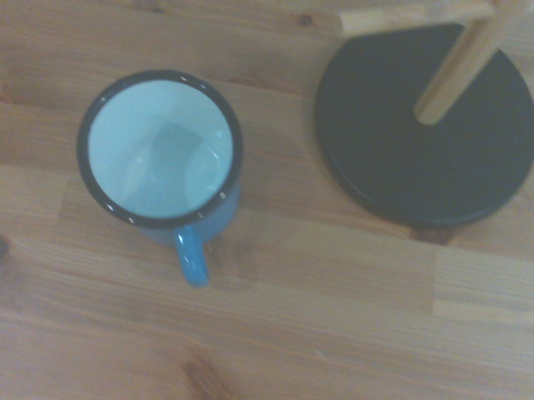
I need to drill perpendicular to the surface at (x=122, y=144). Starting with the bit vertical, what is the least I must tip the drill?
86°.
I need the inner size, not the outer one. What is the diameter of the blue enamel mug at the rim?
8cm.
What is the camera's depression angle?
75°.
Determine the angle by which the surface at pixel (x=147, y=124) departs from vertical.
7°.
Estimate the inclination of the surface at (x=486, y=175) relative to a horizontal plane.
3°.
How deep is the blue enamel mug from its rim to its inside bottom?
7cm.
